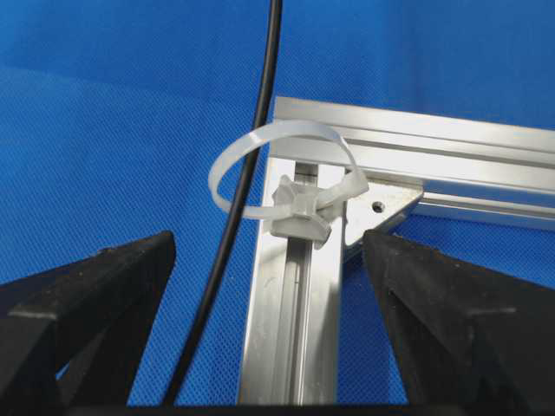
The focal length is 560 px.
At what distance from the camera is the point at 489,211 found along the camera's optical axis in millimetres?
199

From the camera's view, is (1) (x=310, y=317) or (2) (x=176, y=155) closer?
(1) (x=310, y=317)

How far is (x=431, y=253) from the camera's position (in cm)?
12.5

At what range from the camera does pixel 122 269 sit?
0.115m

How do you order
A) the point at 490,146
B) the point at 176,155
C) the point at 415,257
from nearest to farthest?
the point at 415,257 → the point at 490,146 → the point at 176,155

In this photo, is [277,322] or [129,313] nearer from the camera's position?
[129,313]

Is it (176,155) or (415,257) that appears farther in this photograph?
(176,155)

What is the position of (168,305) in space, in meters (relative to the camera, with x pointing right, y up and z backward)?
(-0.037, -0.031, -0.195)

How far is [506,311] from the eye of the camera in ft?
0.302

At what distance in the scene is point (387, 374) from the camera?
0.619 feet

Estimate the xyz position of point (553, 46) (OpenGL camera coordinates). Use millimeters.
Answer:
(126, 76, -253)

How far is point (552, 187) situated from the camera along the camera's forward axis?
0.613 feet

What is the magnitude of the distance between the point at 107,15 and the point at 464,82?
0.158 meters

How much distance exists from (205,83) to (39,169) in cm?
7.4

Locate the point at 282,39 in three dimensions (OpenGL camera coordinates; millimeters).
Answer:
(4, 78, -247)

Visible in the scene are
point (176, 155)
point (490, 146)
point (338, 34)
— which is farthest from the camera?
point (338, 34)

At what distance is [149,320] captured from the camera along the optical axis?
13.5 centimetres

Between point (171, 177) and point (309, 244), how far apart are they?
2.65 inches

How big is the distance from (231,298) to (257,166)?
54 mm

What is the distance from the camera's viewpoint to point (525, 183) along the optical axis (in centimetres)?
18.7

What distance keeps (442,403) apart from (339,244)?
7.1 cm

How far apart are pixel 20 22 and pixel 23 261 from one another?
111mm

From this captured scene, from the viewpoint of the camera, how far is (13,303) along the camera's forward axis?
96 millimetres
